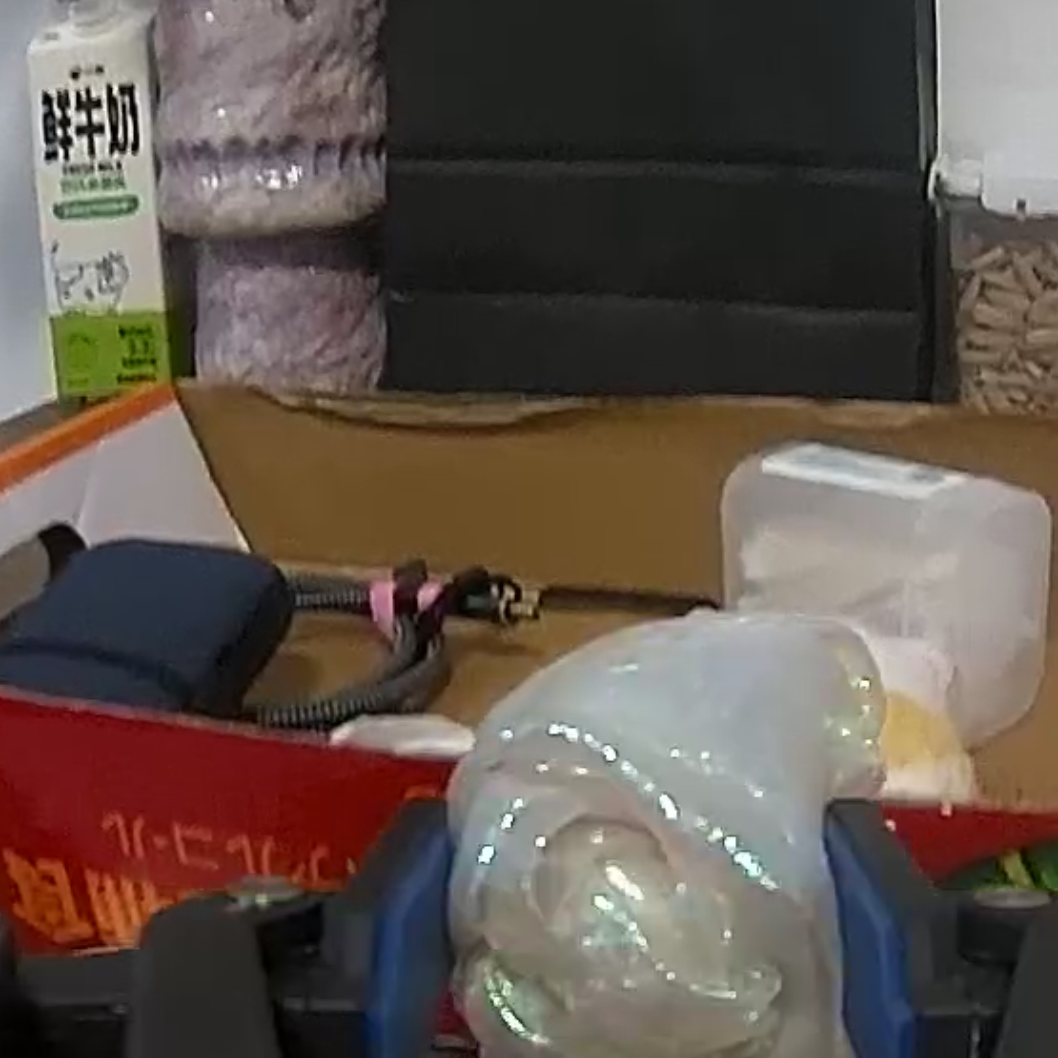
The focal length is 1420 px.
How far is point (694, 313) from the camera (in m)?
0.64
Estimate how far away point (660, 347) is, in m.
0.65
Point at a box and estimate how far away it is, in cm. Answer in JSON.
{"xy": [90, 61], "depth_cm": 70.8}
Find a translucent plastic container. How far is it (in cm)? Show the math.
Location: (906, 551)
Opposite edges: (725, 557), (1046, 625)
Apparent size = sqrt((1046 - 725)^2 + (625 - 557)^2) = 328 px
Real size: about 9.1 cm
Distance from the camera = focal length * real size / apparent size = 1420 * 9.1 / 328 = 39.4 cm
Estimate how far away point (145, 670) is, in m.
0.33
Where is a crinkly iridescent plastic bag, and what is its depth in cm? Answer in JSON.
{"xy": [641, 904], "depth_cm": 12.7}
